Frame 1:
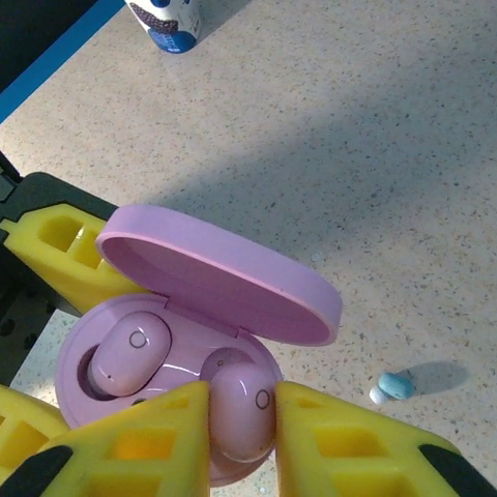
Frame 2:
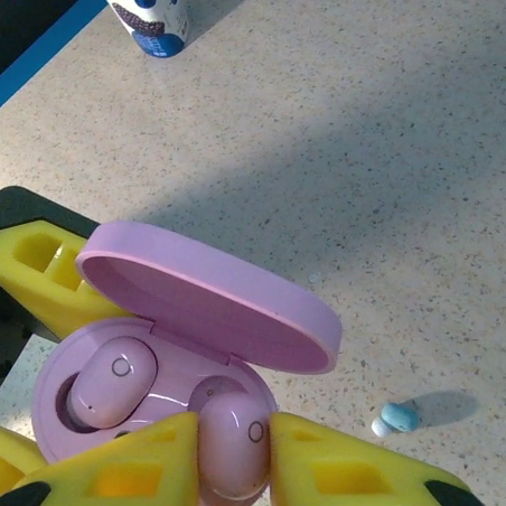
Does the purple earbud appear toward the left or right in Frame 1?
left
